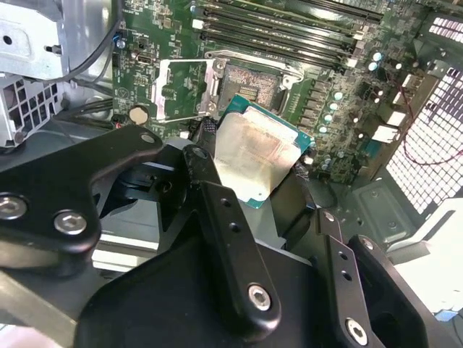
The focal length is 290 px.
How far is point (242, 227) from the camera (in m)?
0.080
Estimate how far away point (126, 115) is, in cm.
32.4
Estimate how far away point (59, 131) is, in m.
0.332
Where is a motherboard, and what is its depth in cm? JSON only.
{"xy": [319, 61], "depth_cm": 28.4}
